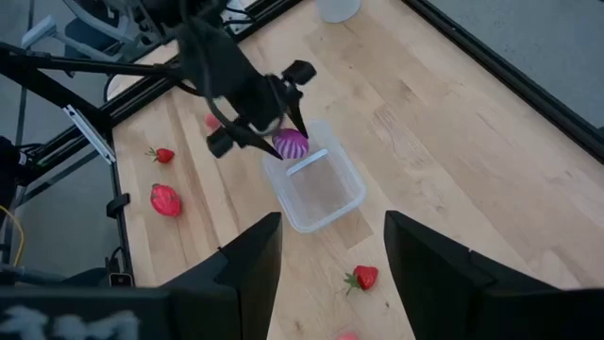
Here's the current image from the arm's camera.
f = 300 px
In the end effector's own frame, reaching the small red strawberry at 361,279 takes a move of 0.069 m to the right, 0.224 m down and 0.238 m forward.
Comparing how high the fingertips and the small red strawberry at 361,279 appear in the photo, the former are higher.
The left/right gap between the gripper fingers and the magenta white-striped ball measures 0.030 m to the left.
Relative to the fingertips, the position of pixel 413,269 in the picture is lower.
